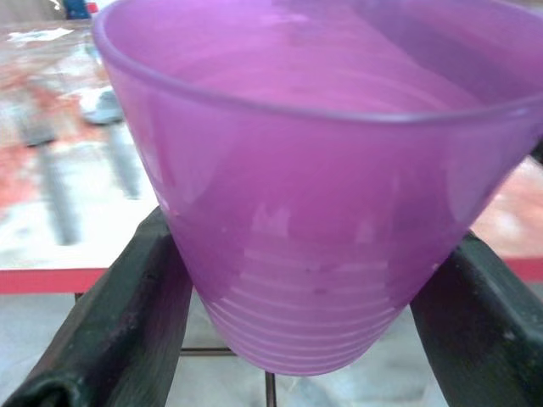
| depth at pixel (x=112, y=112) | 0.32 meters |
| spatial distance pixel (x=277, y=387) to pixel (x=445, y=303) | 0.86 meters |
| pixel (x=87, y=47) observed depth | 0.57 meters |
| real distance pixel (x=246, y=139) to pixel (x=112, y=112) | 0.32 meters |
| distance pixel (x=87, y=47) to pixel (x=114, y=192) | 0.48 meters |
| which farther pixel (x=455, y=309) or pixel (x=114, y=192) | Pixel (x=114, y=192) |
